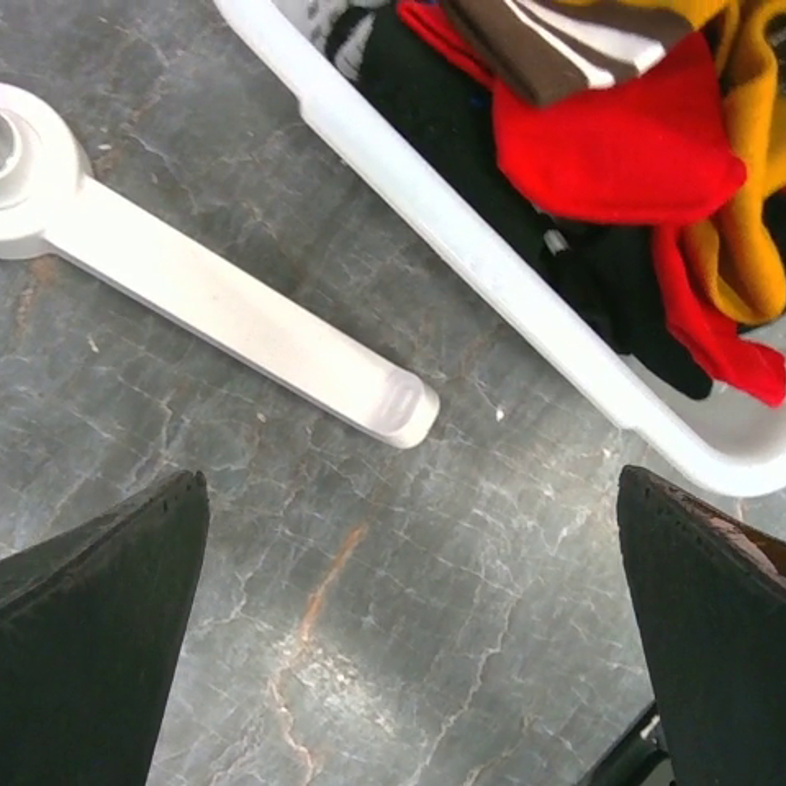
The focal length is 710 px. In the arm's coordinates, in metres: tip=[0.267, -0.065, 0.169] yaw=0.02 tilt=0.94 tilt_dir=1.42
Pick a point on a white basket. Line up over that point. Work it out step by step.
White basket: at (742, 446)
Where the gripper would land: (330, 453)
Gap right in the image ~ 0.130 m
Gap up in the image ~ 0.003 m
Image right, in the arm's axes = (cos(yaw), sin(yaw)) = (cos(0.02), sin(0.02)) = (1.000, 0.020)
Image up, in the arm's axes = (-sin(yaw), cos(yaw)) = (-0.020, 1.000)
Move = gap right * image right + gap up * image up = 0.130 * (1.000, 0.020) + 0.003 * (-0.020, 1.000) = (0.130, 0.006) m
Goal = tip + move = (0.267, -0.065) + (0.130, 0.006) = (0.397, -0.059) m
Length of the move = sqrt(0.130**2 + 0.006**2) = 0.130 m
Lined up before the move (within 0.02 m)? 0.130 >= 0.02, so no
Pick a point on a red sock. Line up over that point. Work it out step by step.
Red sock: at (742, 364)
Where the gripper would land: (330, 453)
Gap right in the image ~ 0.130 m
Gap up in the image ~ 0.031 m
Image right, in the arm's axes = (cos(yaw), sin(yaw)) = (cos(0.02), sin(0.02)) = (1.000, 0.020)
Image up, in the arm's axes = (-sin(yaw), cos(yaw)) = (-0.020, 1.000)
Move = gap right * image right + gap up * image up = 0.130 * (1.000, 0.020) + 0.031 * (-0.020, 1.000) = (0.129, 0.034) m
Goal = tip + move = (0.267, -0.065) + (0.129, 0.034) = (0.396, -0.031) m
Length of the move = sqrt(0.129**2 + 0.034**2) = 0.133 m
Lined up before the move (within 0.02 m)? 0.133 >= 0.02, so no
